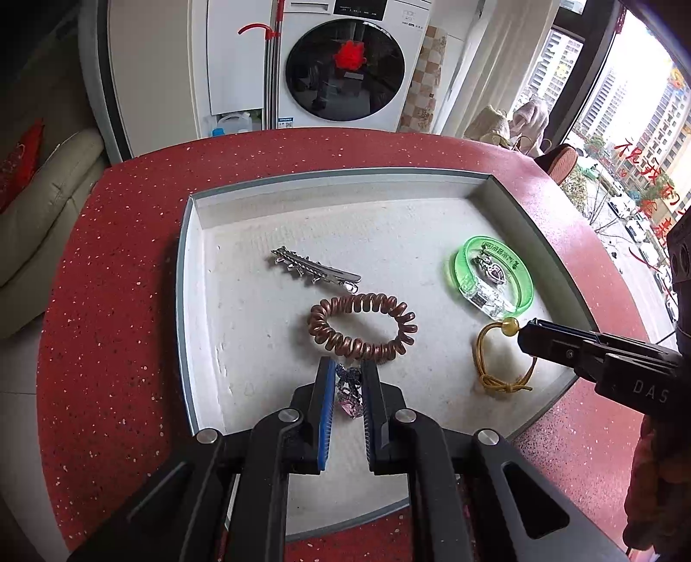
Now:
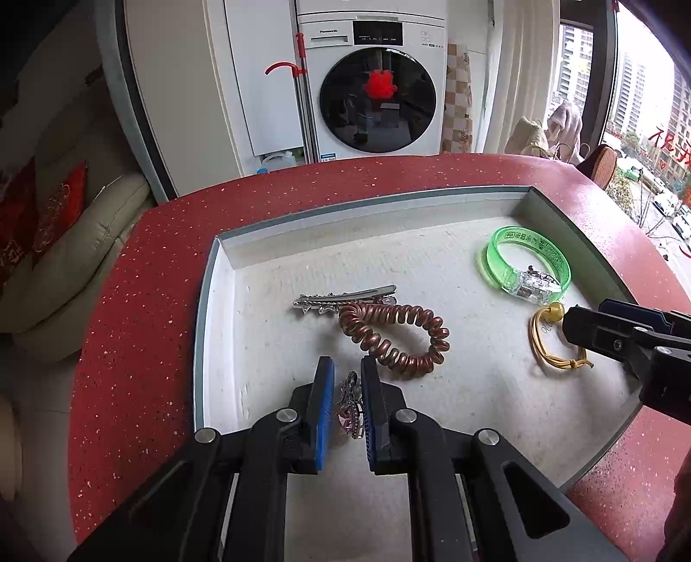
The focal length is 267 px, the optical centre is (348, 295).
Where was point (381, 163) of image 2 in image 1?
[347, 135]
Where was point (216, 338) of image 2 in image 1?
[192, 297]
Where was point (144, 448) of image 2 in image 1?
[121, 418]
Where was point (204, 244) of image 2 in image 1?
[170, 203]
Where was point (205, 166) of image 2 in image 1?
[163, 124]
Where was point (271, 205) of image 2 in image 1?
[238, 167]
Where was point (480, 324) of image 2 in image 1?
[435, 291]
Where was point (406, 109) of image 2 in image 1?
[370, 81]
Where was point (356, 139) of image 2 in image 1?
[315, 105]
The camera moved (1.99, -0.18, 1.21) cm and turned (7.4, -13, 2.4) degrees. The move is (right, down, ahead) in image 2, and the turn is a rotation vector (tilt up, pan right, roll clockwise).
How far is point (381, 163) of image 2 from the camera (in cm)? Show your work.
Match in image 1: (347, 135)
Lens distortion: too large to triangulate
Depth ≈ 30.4 cm
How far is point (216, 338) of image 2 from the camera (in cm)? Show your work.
Match in image 1: (192, 297)
Lens distortion: too large to triangulate
Depth ≈ 14.2 cm
